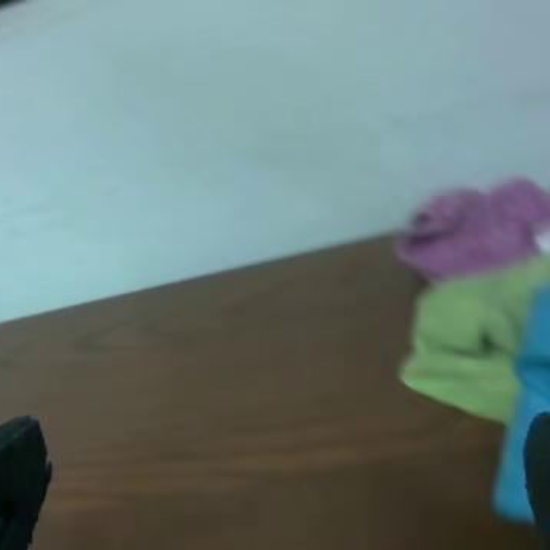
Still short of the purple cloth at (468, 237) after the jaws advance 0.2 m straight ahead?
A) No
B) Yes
B
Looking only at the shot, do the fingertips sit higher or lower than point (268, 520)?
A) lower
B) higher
B
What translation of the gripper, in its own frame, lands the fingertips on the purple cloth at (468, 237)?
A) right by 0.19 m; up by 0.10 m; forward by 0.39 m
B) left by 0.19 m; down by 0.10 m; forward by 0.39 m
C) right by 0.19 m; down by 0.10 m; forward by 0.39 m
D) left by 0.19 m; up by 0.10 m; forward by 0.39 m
C
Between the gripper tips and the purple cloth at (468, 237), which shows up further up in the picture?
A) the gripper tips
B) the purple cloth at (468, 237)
B
